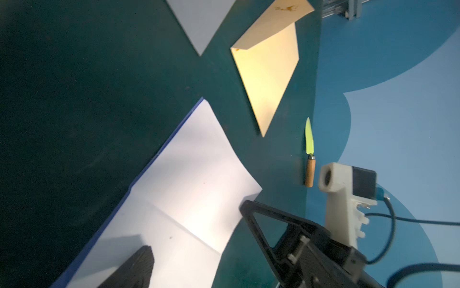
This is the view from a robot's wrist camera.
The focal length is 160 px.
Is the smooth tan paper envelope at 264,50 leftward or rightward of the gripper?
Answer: Right
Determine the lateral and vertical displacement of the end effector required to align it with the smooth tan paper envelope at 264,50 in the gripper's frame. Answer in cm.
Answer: Right: 4.5 cm, up: 10.5 cm
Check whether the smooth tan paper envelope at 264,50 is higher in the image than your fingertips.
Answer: Yes
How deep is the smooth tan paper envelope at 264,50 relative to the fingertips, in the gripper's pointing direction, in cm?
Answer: 16.4 cm
